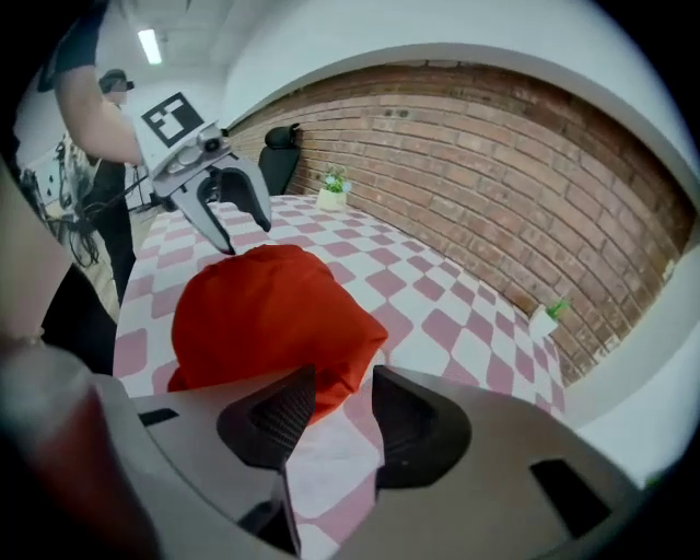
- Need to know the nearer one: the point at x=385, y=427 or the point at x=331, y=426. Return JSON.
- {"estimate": "point at x=385, y=427"}
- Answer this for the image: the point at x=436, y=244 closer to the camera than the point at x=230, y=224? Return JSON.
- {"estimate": false}
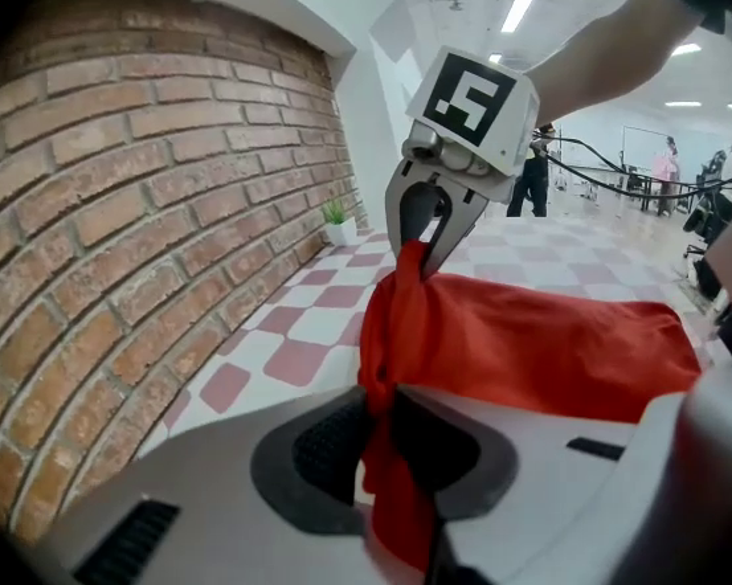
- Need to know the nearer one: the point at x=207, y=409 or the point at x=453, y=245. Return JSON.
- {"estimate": "point at x=453, y=245"}
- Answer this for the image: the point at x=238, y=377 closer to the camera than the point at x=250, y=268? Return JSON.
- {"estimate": true}
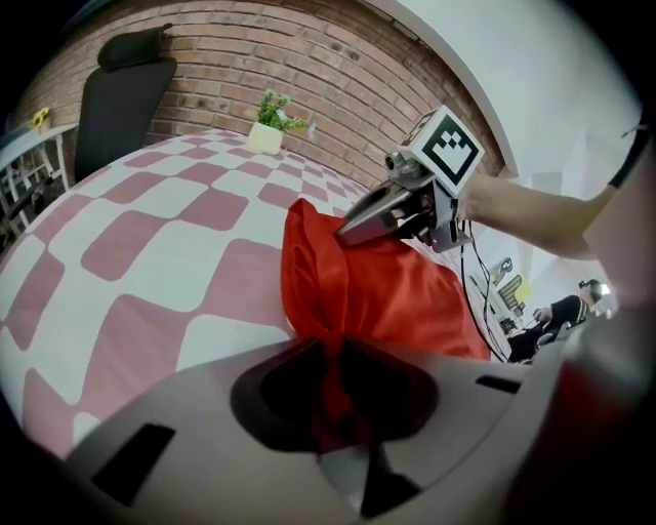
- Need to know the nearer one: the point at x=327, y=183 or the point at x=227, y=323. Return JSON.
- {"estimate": "point at x=227, y=323"}
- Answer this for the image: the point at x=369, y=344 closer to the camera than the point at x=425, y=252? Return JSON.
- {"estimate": true}
